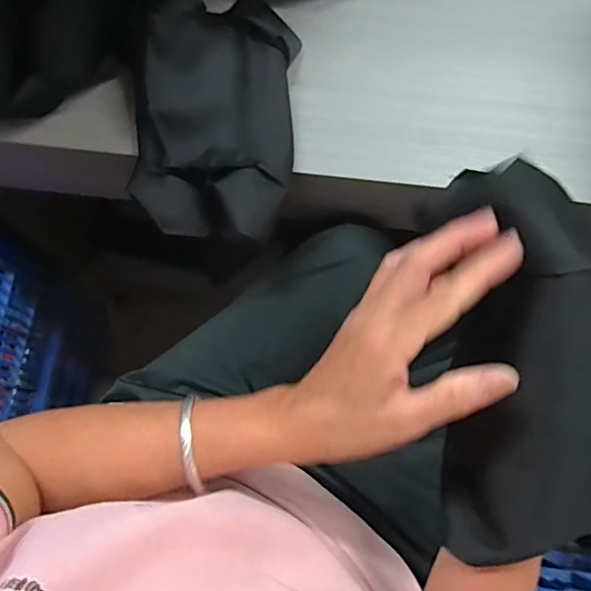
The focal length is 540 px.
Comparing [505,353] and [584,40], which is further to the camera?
[584,40]

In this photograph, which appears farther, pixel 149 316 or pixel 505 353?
pixel 149 316

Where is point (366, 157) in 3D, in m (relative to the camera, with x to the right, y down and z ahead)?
(0.065, -0.132, 0.513)

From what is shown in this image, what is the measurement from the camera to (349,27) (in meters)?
0.537

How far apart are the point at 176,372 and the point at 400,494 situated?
241 millimetres

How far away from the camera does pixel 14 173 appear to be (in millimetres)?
607

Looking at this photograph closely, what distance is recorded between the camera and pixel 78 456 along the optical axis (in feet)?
1.117

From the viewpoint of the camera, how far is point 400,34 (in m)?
0.545

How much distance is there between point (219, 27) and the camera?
472mm

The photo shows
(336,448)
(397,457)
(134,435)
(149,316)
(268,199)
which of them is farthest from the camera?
(149,316)

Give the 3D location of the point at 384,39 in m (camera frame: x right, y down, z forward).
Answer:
(0.088, -0.258, 0.542)

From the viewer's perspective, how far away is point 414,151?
51.6 cm

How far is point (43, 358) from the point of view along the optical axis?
2.807 ft

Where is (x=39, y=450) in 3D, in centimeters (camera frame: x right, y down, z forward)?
(-17.1, 10.3, 34.5)

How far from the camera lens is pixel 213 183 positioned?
1.548 ft

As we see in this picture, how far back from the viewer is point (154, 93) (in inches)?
18.31

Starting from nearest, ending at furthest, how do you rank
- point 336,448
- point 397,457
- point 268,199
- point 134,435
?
point 336,448 < point 134,435 < point 268,199 < point 397,457

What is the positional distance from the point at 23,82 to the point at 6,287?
0.349 metres

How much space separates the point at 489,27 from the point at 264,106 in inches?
10.09

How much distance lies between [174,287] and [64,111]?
0.532 meters

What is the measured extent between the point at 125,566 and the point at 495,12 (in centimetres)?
59.1

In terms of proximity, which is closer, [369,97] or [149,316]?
[369,97]

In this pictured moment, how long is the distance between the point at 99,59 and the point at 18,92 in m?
0.080
